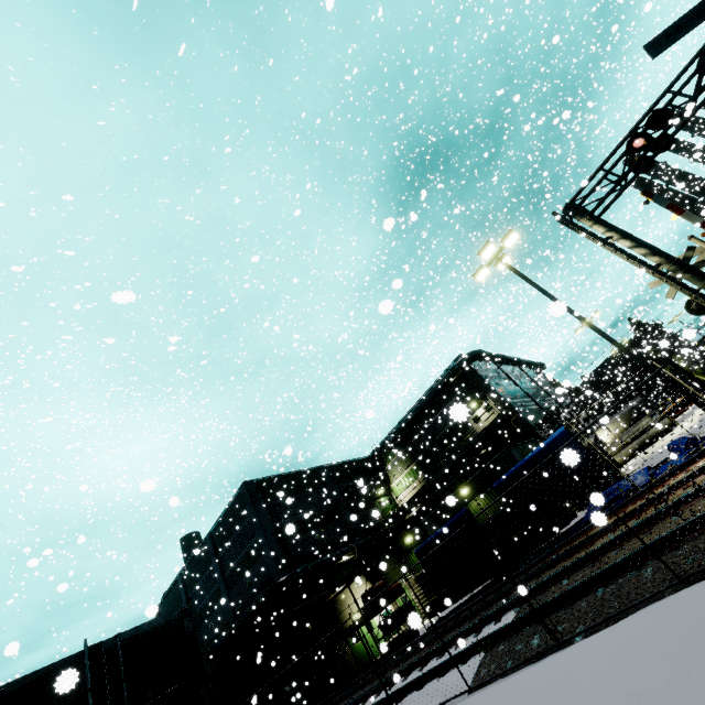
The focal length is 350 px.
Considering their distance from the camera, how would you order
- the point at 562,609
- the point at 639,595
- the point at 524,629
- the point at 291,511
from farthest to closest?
the point at 291,511
the point at 524,629
the point at 562,609
the point at 639,595

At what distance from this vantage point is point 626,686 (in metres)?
3.77

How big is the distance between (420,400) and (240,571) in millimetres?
22316

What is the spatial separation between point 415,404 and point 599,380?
4465 cm

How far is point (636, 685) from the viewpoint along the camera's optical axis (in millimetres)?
3695

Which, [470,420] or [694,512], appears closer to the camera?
[694,512]

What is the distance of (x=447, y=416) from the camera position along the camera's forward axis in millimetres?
34938

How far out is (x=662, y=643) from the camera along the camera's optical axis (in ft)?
13.0

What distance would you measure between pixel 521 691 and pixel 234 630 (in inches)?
1116

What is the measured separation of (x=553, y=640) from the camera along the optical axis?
5570 mm

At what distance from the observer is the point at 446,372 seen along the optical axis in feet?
111

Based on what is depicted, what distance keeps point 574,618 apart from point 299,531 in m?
26.4

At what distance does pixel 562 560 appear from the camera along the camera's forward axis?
10.2m

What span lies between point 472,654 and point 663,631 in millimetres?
4877

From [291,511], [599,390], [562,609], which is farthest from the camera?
[599,390]

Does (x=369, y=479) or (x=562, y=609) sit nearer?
(x=562, y=609)

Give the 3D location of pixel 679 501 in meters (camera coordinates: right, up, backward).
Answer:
(6.60, -3.02, -7.12)

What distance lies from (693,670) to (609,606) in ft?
6.02

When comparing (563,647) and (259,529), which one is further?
(259,529)

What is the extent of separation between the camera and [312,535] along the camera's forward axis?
95.6 feet

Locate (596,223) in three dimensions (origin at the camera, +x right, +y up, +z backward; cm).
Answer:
(913, 485, -1320)

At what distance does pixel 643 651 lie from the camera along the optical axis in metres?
4.04

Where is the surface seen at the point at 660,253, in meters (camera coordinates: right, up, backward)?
(10.37, 3.32, -11.88)
